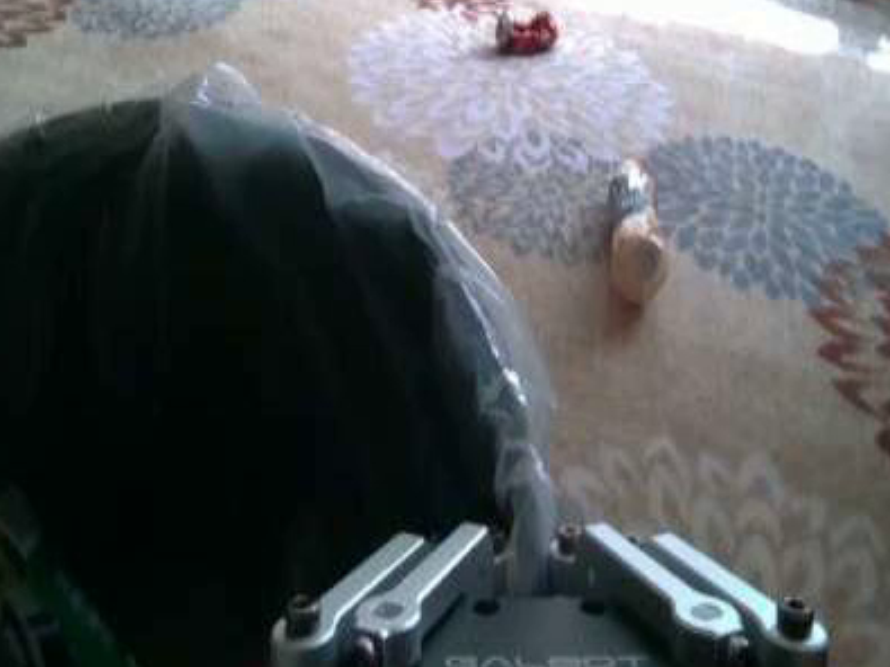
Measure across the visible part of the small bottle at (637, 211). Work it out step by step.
Real size ≈ 18.0 cm
Opposite edges: (636, 160), (640, 304)
Size in pixels = √((640 − 636)² + (304 − 160)²) = 144 px
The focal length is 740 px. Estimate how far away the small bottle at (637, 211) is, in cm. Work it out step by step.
Distance from the camera = focal length × real size ÷ size in pixels = 740 × 18.0 ÷ 144 = 92.5 cm
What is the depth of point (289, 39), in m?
1.31
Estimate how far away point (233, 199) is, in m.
0.20
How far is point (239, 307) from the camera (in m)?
0.20
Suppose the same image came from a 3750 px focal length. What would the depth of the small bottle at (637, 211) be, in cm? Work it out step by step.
Distance from the camera = focal length × real size ÷ size in pixels = 3750 × 18.0 ÷ 144 = 468.8 cm
